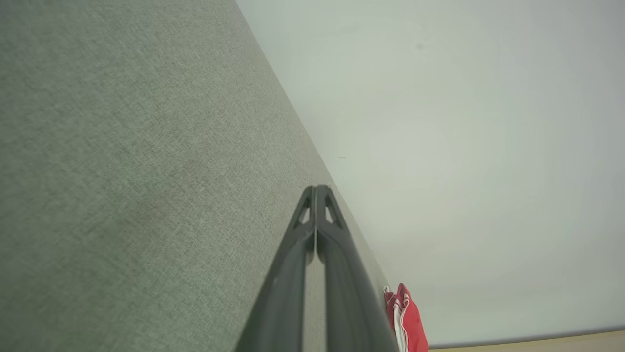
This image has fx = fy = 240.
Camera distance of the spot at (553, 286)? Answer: Roughly 77.1 centimetres from the viewpoint.
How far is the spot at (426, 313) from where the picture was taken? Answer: Roughly 102.8 centimetres.
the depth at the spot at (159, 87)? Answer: Around 17.1 centimetres.
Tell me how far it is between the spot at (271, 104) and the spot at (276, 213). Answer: Around 19.1 centimetres, point to point.
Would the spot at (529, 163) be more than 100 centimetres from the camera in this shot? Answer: no
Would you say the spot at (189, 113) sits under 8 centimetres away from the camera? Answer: no
